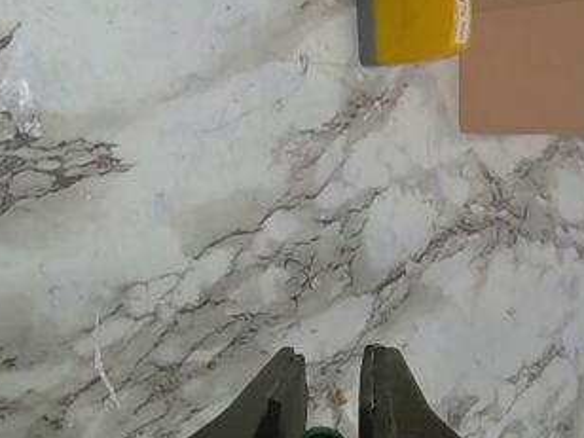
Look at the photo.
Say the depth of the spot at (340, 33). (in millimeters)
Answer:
355
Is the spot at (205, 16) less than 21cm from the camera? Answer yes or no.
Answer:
no
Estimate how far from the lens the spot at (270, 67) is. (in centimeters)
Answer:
32.3
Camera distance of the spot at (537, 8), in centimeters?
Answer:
39.6
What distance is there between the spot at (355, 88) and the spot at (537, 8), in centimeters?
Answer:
11.7
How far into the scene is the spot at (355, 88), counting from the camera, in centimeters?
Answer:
36.5
